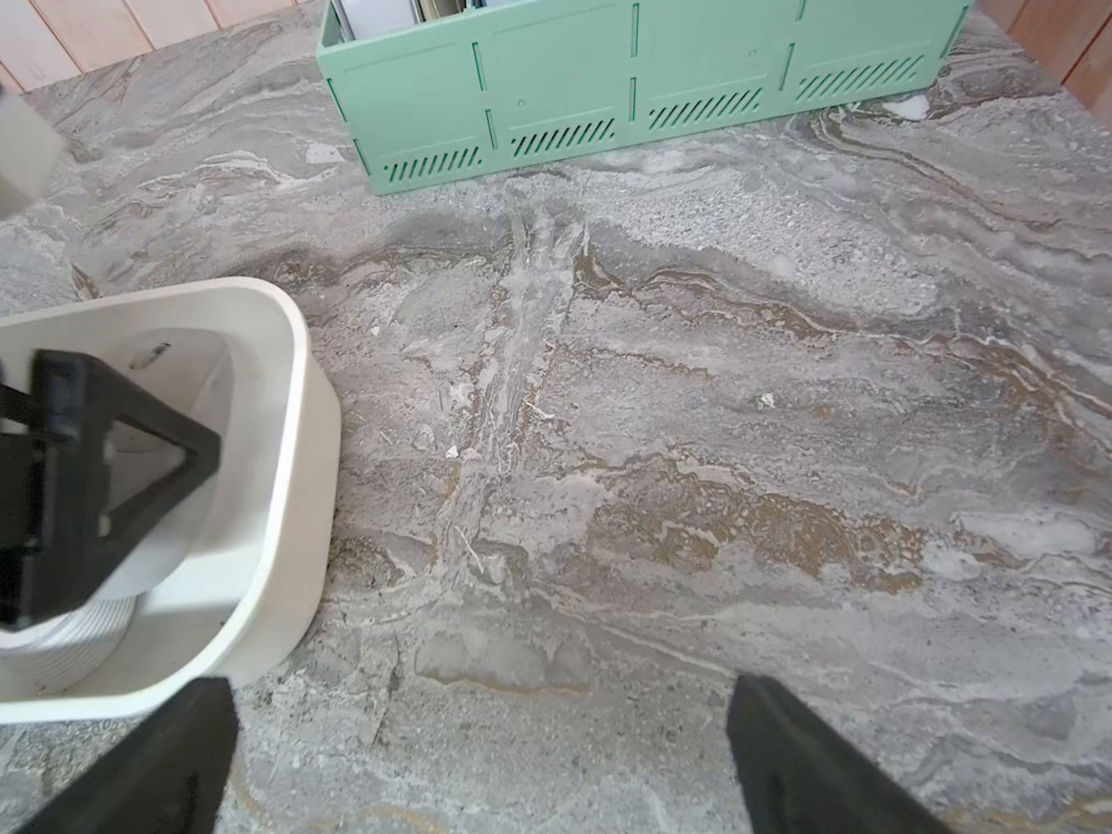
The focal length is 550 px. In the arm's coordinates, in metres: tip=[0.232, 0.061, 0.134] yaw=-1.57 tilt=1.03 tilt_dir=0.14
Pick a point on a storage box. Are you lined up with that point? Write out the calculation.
Storage box: at (813, 17)
Spot straight below the gripper: (568, 729)
Error right in the image ≈ 0.149 m
Error up in the image ≈ 0.288 m
Image right, in the arm's axes = (cos(yaw), sin(yaw)) = (cos(-1.57), sin(-1.57)) = (0.001, -1.000)
Image up, in the arm's axes = (-sin(yaw), cos(yaw)) = (1.000, 0.001)
Move = error right × image right + error up × image up = 0.149 × (0.001, -1.000) + 0.288 × (1.000, 0.001) = (0.288, -0.149) m
Target = tip + move = (0.232, 0.061) + (0.288, -0.149) = (0.520, -0.088) m
Distance to move = √(0.288² + (-0.149)²) = 0.324 m
Lined up (within 0.02 m)? 0.324 ≥ 0.02, so no
